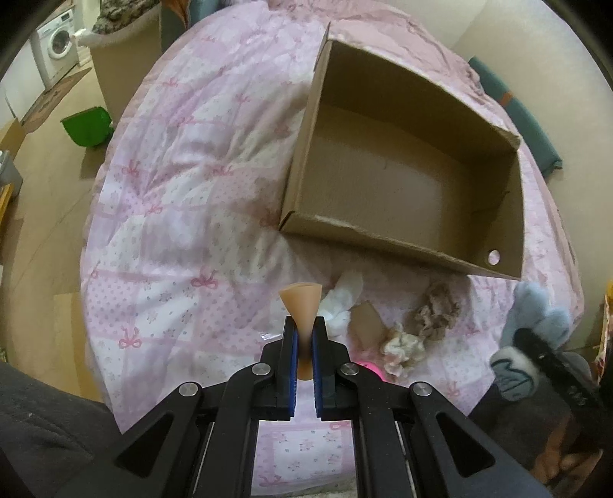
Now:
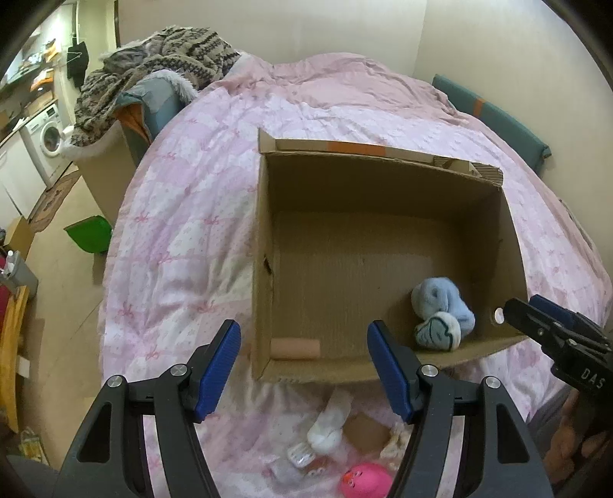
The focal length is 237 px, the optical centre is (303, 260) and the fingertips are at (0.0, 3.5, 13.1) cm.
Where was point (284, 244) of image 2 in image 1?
[319, 127]
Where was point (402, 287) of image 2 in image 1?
[414, 198]
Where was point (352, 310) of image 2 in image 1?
[368, 201]
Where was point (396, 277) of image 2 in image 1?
[410, 188]
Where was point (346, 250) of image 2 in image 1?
[372, 150]
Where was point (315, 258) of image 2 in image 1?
[344, 147]
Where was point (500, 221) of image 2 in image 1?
[510, 176]
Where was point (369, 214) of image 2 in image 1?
[397, 129]
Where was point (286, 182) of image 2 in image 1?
[340, 70]
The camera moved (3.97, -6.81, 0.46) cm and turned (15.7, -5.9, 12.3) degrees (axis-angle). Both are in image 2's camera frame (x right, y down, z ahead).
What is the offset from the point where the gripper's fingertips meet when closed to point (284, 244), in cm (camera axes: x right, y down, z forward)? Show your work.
In image 1: (319, 127)
Lens distortion: too large to triangulate
Estimated depth ~ 27.6 cm
Right of the camera = (x - centre x) * depth / focal length = (284 - 303) * 27.6 / 237 = -2.2 cm
Down from the camera = (y - centre y) * depth / focal length = (244 - 260) * 27.6 / 237 = -1.9 cm
Offset = (right, down, depth) - fingertips = (-2.2, -1.9, 27.6) - (0.0, 3.5, 13.1) = (-2.2, -5.4, 14.5) cm
Between the fingers? no
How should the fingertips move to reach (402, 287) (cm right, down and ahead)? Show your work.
In image 1: (414, 198)
Lens distortion: too large to triangulate
Estimated depth ~ 26.6 cm
Right of the camera ~ 11.9 cm
Down from the camera ~ 3.2 cm
Offset = (right, down, depth) - fingertips = (11.9, 3.2, 26.6) - (0.0, 3.5, 13.1) = (11.9, -0.3, 13.5) cm
Between the fingers? no
